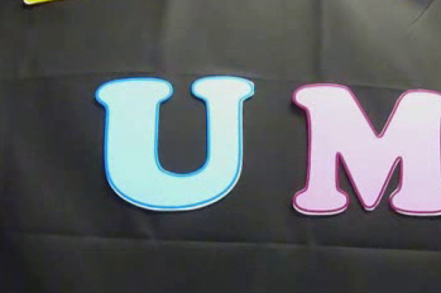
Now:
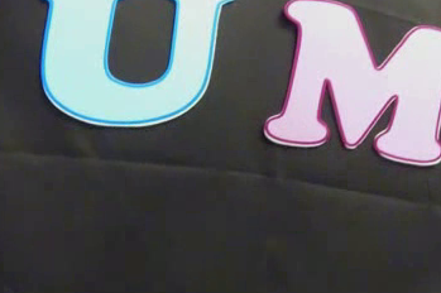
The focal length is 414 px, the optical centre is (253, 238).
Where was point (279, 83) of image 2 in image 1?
[299, 162]
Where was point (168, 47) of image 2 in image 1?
[205, 141]
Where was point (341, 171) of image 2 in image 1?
[366, 231]
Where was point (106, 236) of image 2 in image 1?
out of view
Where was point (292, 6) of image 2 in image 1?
[298, 94]
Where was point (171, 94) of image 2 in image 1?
[212, 180]
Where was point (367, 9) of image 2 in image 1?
[359, 85]
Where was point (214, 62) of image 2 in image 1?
[243, 150]
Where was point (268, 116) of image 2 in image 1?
[294, 192]
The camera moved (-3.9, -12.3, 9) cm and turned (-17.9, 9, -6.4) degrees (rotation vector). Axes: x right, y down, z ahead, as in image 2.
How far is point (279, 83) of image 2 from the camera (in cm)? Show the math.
Match in image 1: (299, 162)
Lens distortion: too large to triangulate
Depth ≈ 65.4 cm
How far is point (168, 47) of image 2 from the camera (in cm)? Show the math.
Match in image 1: (205, 141)
Lens distortion: too large to triangulate
Depth ≈ 59.0 cm
